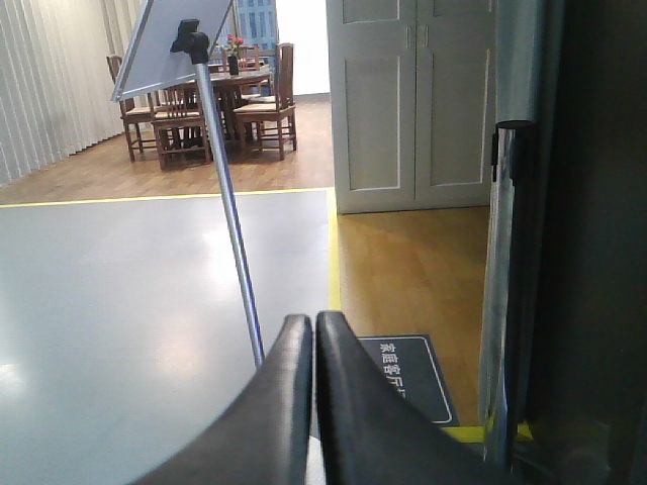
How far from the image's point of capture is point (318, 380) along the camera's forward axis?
0.336ft

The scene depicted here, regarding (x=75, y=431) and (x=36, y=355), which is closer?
(x=75, y=431)

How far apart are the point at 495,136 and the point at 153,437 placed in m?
1.22

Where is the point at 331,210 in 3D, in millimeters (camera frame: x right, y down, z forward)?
(135, -60, 3172)

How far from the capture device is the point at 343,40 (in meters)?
2.70

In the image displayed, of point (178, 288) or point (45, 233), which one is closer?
point (178, 288)

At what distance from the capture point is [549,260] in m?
1.12

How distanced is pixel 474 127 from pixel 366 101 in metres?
0.65

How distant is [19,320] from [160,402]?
0.98 meters

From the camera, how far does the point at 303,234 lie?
2843mm

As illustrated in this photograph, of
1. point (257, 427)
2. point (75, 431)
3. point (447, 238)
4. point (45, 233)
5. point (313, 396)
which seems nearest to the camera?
point (257, 427)

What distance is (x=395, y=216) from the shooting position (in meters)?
2.98

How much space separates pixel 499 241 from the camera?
0.92 m

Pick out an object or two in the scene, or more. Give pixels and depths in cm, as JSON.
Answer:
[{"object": "pole", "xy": [232, 233], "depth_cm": 100.6}]

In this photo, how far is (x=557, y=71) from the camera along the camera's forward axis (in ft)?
3.25

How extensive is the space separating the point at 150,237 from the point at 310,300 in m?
1.33

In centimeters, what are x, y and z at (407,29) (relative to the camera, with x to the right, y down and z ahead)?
(52.4, -101.8, 267.8)

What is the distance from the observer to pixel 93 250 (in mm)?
2900
